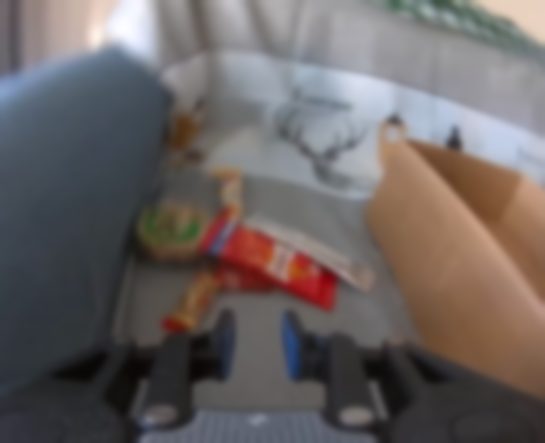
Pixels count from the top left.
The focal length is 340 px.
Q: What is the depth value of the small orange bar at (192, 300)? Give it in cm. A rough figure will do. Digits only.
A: 28
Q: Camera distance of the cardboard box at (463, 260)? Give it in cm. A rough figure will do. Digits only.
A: 26
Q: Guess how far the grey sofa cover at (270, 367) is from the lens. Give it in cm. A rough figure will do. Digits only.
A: 25
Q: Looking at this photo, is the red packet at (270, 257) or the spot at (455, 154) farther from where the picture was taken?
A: spot at (455, 154)
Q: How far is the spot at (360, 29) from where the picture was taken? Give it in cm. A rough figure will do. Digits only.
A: 56
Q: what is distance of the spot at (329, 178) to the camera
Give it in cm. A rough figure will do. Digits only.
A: 55
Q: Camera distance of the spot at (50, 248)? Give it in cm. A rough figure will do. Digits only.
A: 14
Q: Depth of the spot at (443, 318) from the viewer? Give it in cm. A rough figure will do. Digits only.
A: 27
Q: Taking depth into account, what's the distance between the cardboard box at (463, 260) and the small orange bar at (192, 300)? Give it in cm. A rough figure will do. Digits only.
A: 24
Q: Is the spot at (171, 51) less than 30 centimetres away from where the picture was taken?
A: no
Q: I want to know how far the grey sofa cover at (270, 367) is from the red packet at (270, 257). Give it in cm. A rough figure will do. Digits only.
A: 12
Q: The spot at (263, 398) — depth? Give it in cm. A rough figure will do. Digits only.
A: 23
